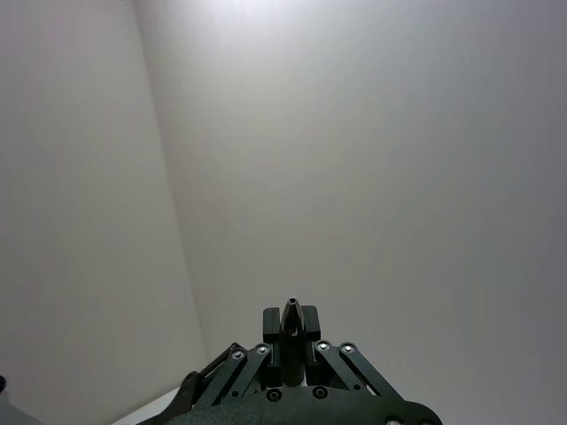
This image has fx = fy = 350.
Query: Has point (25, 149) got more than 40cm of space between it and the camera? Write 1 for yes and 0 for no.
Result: 1
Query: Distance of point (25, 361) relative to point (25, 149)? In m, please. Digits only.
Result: 0.371
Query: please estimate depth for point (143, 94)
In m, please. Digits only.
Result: 0.823
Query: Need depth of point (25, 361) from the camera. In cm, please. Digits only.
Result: 59.6
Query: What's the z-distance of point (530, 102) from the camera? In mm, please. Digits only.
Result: 388
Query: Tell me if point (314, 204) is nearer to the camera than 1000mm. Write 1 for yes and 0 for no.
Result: 1
